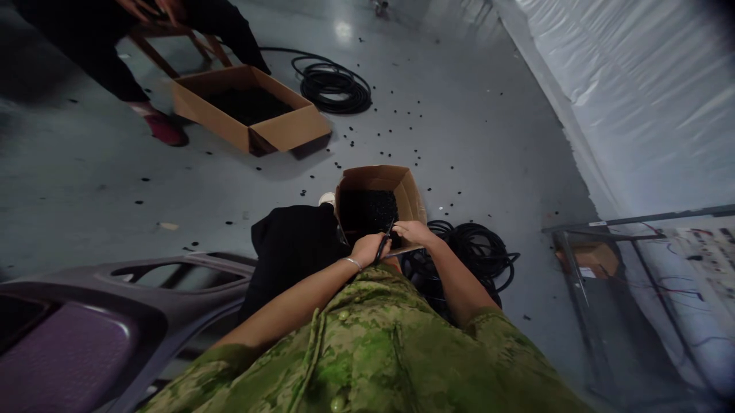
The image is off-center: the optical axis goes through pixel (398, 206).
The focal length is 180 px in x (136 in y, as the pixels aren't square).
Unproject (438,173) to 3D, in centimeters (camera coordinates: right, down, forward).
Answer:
(26.3, -29.0, 118.8)

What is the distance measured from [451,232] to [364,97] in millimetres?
1280

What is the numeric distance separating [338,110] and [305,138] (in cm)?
43.4

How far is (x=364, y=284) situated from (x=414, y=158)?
41.36 inches

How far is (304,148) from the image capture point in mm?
1003

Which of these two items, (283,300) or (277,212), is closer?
(283,300)

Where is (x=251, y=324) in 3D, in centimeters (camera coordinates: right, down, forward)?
(-18.5, 19.9, 23.3)

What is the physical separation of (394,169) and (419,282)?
70.2cm

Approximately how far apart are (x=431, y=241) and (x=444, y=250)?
0.112ft

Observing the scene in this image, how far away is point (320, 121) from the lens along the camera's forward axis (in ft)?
3.105

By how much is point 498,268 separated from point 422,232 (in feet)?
2.794

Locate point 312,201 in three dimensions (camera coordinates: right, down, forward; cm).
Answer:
(-42.7, -3.3, 91.2)

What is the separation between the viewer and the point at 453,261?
1.220 ft

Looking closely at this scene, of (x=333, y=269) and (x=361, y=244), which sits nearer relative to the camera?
(x=333, y=269)

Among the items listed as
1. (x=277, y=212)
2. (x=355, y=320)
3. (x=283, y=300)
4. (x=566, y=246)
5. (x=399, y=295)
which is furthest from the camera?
(x=566, y=246)

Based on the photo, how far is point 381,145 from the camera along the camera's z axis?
3.750ft

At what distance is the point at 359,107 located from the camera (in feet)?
3.983

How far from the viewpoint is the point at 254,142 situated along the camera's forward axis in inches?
32.74

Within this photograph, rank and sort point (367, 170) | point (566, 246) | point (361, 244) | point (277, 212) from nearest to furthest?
point (277, 212) → point (361, 244) → point (367, 170) → point (566, 246)

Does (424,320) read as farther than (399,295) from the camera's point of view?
No

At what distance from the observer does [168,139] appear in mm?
851

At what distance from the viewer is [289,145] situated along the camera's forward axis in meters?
0.915

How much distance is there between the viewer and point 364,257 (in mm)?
379
